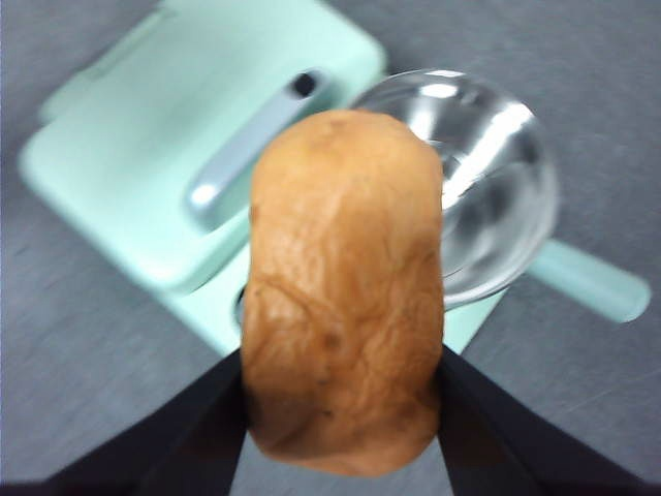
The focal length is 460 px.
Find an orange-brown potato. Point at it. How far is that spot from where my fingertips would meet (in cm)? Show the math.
Where the fingertips would meet: at (342, 358), depth ≈ 12.3 cm
Orange-brown potato: at (343, 288), depth ≈ 9.5 cm
Ahead = object depth - fingertip depth = 9.5 - 12.3 = -2.8 cm
Right of the fingertips ≈ 0.0 cm
Down from the fingertips ≈ -2.1 cm
Distance = √(ahead² + right² + down²) = √((-2.8)² + 0.0² + (-2.1)²) = 3.5 cm
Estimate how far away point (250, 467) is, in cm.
37.7
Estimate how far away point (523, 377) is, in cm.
40.5
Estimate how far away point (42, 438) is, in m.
0.375
